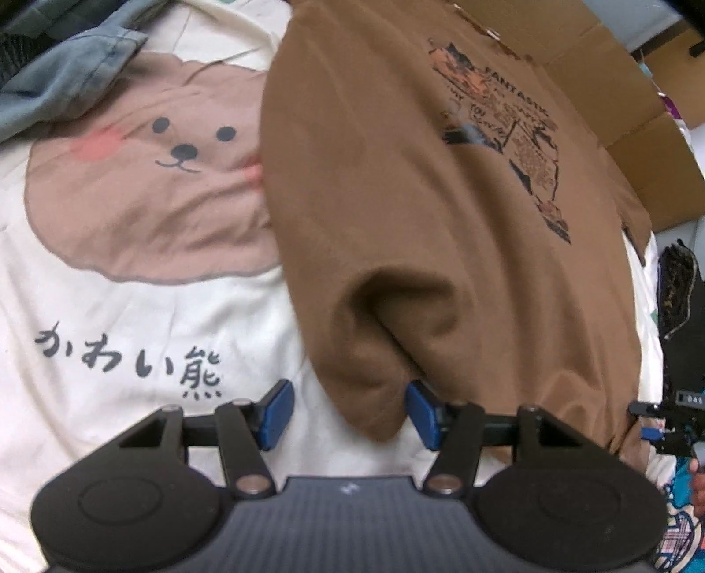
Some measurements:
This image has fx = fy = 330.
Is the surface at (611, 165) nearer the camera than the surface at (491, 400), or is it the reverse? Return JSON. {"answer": "surface at (491, 400)"}
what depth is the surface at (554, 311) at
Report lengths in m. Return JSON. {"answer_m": 0.201}
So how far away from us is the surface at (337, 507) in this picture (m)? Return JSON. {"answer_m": 0.055}
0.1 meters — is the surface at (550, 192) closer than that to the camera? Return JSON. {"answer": false}
